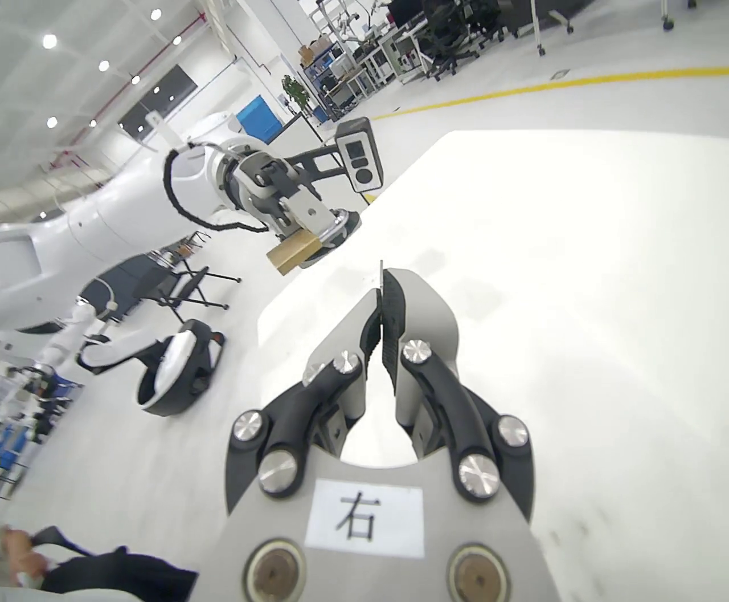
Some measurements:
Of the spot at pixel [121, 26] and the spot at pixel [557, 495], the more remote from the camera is the spot at pixel [121, 26].
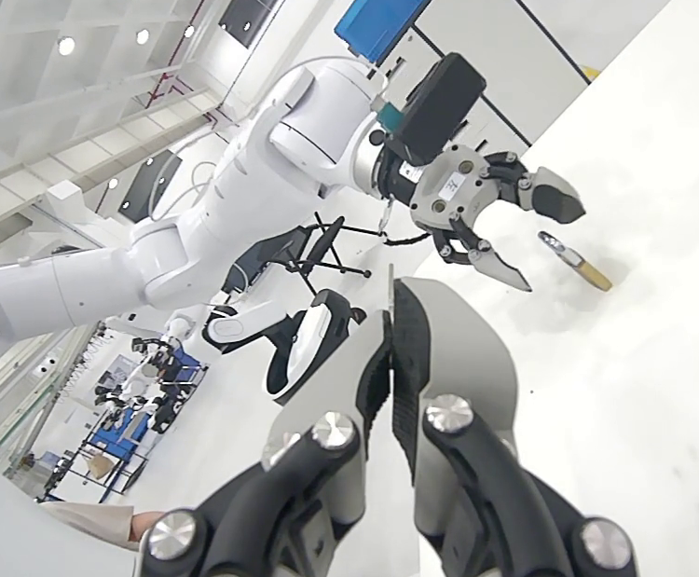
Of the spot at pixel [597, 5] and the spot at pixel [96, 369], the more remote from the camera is the spot at pixel [96, 369].
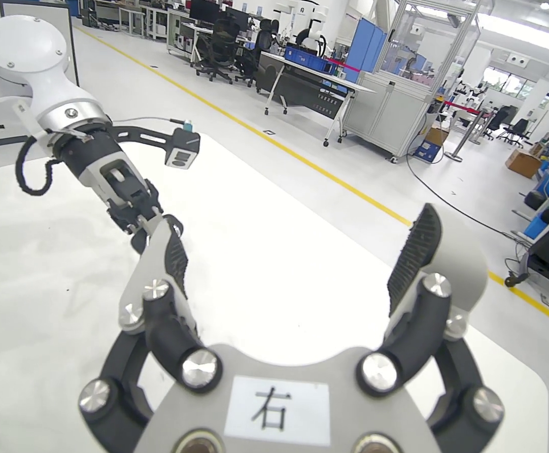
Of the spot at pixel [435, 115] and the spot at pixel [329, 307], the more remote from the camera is the spot at pixel [435, 115].
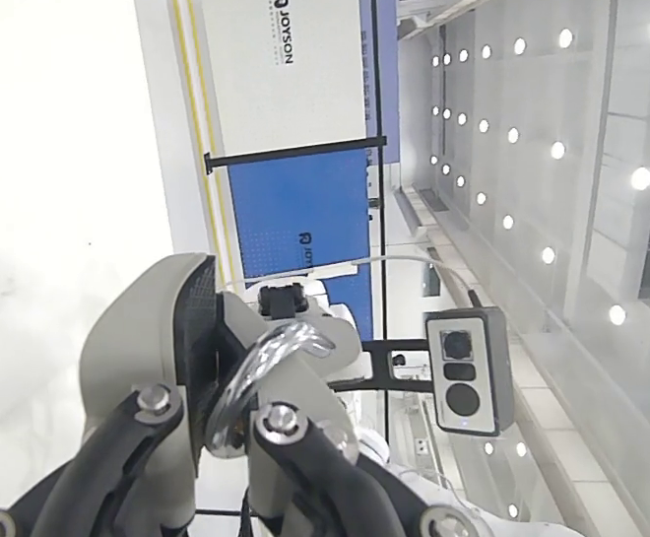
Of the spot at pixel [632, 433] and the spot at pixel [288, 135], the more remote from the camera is the spot at pixel [632, 433].
